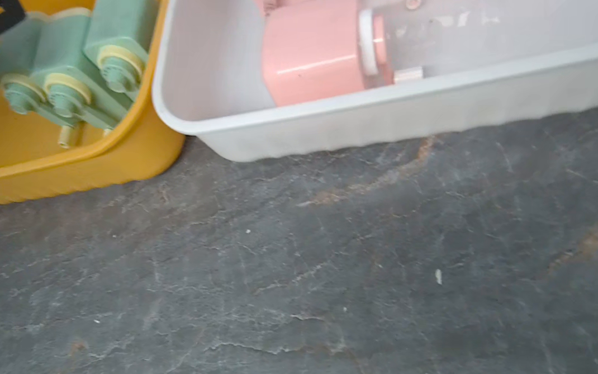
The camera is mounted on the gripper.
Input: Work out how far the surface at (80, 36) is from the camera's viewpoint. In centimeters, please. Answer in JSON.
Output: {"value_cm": 33.9}
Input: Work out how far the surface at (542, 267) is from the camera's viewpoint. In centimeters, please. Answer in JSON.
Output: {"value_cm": 21.0}
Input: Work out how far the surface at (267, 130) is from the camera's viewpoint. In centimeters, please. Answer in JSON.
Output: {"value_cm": 25.6}
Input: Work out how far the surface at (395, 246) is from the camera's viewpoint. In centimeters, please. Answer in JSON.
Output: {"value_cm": 24.6}
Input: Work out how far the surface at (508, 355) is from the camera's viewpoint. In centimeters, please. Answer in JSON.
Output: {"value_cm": 19.6}
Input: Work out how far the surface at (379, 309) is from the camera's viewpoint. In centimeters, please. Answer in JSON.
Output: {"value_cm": 23.2}
